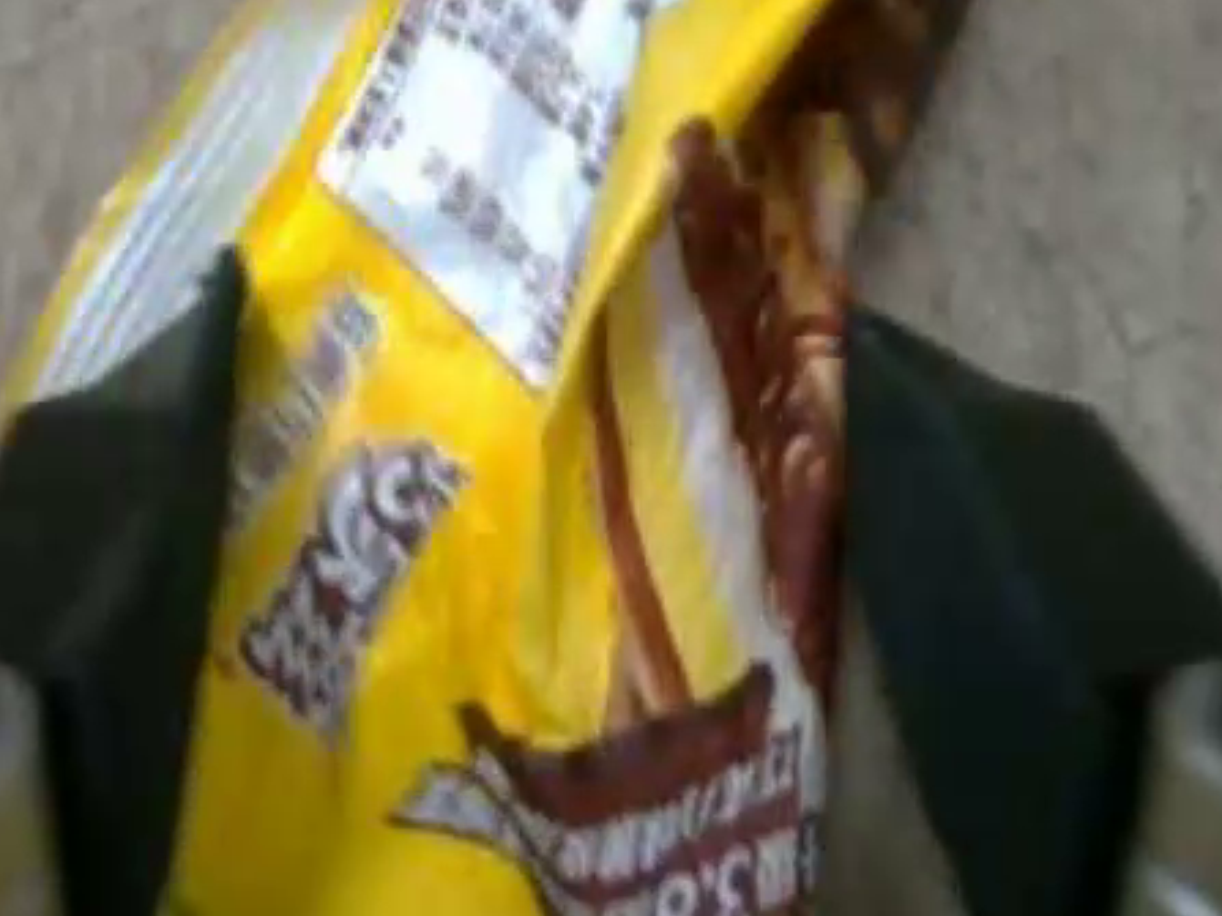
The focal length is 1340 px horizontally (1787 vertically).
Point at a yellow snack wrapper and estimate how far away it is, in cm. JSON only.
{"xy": [537, 146], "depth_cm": 11.2}
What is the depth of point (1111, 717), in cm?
7.9
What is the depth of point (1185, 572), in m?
0.086
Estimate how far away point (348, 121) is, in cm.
11.6
